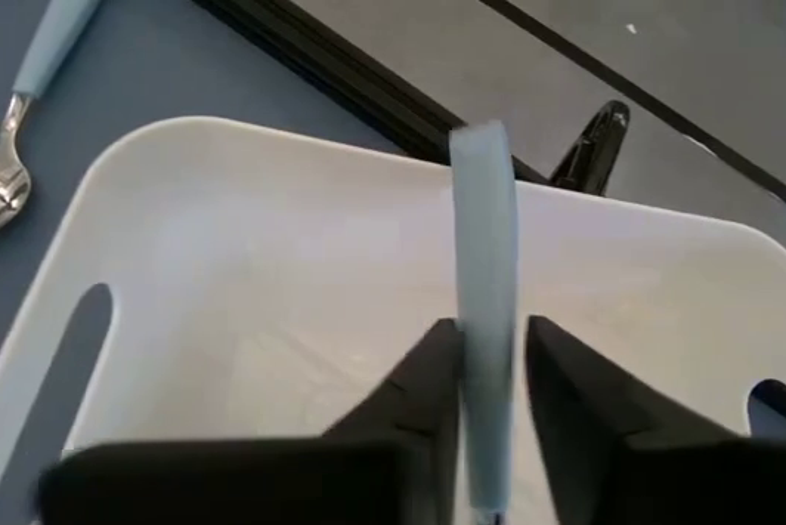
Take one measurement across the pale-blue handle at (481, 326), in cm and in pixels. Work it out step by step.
True size ~ 1.1 cm
Opposite edges: (460, 328), (516, 325)
Size in the image = sqrt((516 - 460)**2 + (328 - 325)**2) = 56 px
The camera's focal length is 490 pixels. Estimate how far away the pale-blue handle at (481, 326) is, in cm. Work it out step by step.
Depth = focal length * true size / size in the image = 490 * 1.1 / 56 = 9.6 cm
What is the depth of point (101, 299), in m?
0.17
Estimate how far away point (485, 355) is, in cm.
9.5
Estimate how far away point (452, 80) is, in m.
0.24
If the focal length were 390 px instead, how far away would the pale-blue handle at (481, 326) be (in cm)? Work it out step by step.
Depth = focal length * true size / size in the image = 390 * 1.1 / 56 = 7.7 cm
